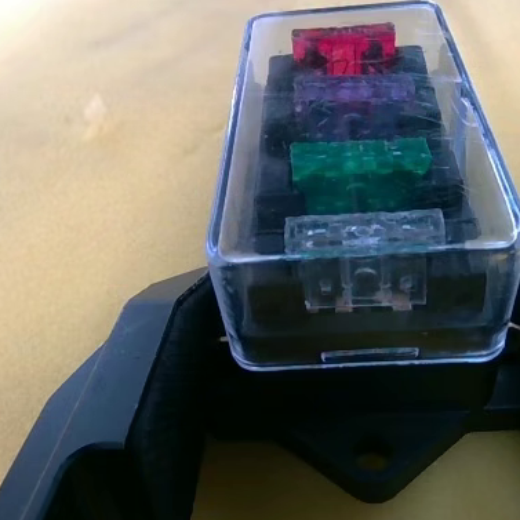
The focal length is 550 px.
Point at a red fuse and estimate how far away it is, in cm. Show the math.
Pixel: (342, 50)
Edge pixels: (293, 54), (394, 47)
Size in pixels = √((394 − 293)² + (54 − 47)²) = 101 px
Physical size ≈ 2.0 cm
Distance from the camera = focal length × physical size ÷ size in pixels = 550 × 2.0 ÷ 101 = 10.9 cm
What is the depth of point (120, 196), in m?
0.14
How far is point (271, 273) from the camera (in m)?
0.07
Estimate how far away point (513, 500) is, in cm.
8.3
